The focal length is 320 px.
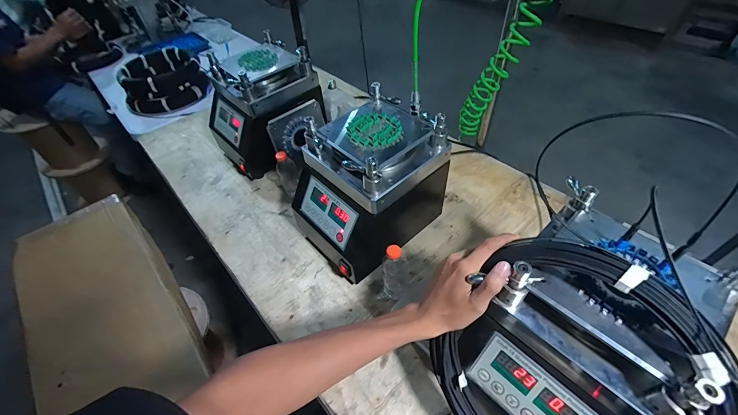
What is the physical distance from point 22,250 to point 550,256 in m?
1.50

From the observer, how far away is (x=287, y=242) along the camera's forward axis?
0.80 meters

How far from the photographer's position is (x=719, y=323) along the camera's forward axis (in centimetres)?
36.5

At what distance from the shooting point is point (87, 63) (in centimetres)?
179.9

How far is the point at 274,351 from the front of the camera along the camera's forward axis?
1.204 feet

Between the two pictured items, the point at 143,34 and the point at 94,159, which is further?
the point at 143,34

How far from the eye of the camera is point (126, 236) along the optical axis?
102.3 centimetres

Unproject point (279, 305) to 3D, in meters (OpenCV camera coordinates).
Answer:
(-0.192, 0.210, 0.692)

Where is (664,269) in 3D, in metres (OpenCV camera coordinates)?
(0.348, 0.073, 0.381)

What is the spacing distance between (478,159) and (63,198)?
2646mm

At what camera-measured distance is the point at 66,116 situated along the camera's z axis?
1701 millimetres

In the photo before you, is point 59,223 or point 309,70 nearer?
point 309,70

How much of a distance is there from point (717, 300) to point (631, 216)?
2218 millimetres

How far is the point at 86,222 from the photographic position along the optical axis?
1.09 metres

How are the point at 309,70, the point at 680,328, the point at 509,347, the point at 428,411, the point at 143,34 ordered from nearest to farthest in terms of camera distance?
the point at 680,328 → the point at 509,347 → the point at 428,411 → the point at 309,70 → the point at 143,34

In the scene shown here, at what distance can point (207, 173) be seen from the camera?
100.2 centimetres

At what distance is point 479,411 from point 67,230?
1.33 metres

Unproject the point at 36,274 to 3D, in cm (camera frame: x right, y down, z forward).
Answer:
(-108.1, 21.7, 105.1)

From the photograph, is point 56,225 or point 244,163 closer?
point 244,163

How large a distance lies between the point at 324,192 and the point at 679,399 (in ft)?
1.85

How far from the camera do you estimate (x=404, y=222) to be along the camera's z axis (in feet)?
2.50

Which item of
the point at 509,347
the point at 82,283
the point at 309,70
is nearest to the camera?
the point at 509,347

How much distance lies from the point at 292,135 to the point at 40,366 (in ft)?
2.92
